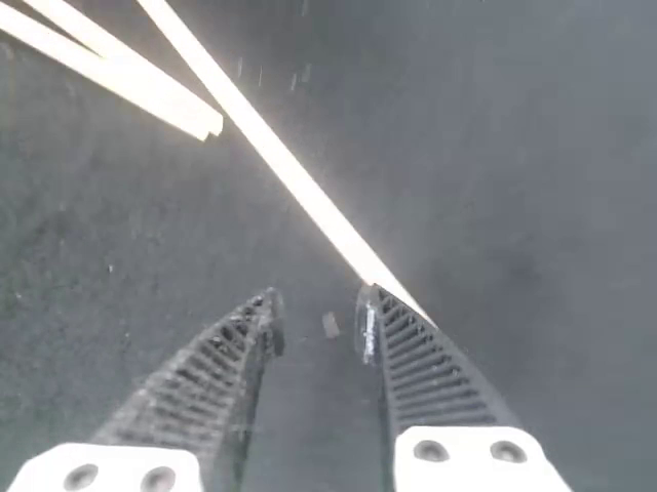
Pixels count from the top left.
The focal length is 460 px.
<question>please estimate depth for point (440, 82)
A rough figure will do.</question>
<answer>approximately 21 centimetres</answer>
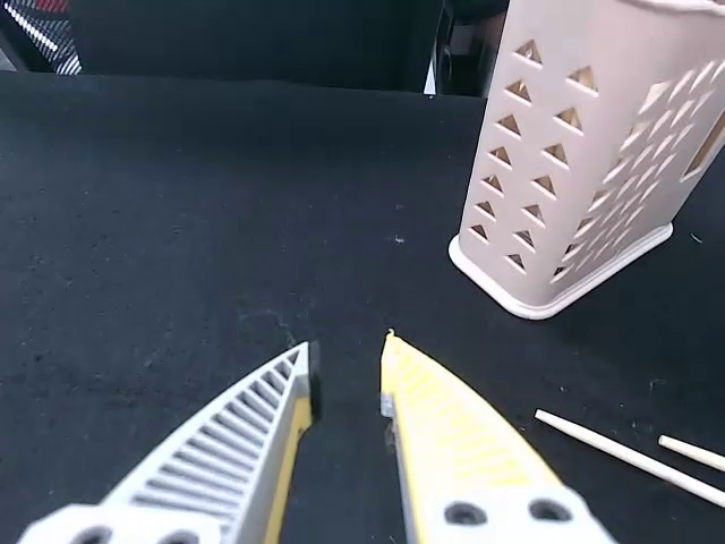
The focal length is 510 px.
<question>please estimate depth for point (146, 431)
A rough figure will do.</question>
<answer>approximately 22 centimetres</answer>
